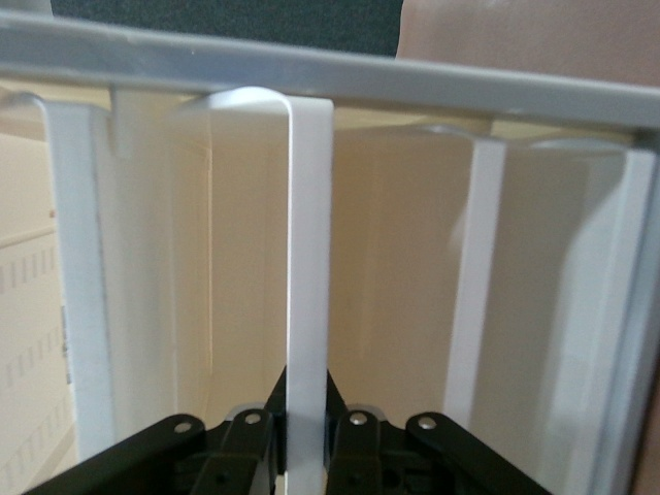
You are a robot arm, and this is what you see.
Measured from the camera, point [400, 229] is 26.5 cm away.
Between point [414, 309] and point [400, 229], the distance is 5.4 cm.
A string stretched from point [100, 292] to point [640, 370] would measure 20.9 cm.
The estimated depth of point [240, 122] from the camera is 15.4 cm.
From the lens, point [100, 292] is about 12.0 cm away.
The actual distance between point [100, 450] and point [240, 122] is close to 12.5 cm.
The extra depth of point [414, 309] over point [640, 370] is 8.1 cm.
In camera coordinates, point [550, 474] has a depth of 19.9 cm.
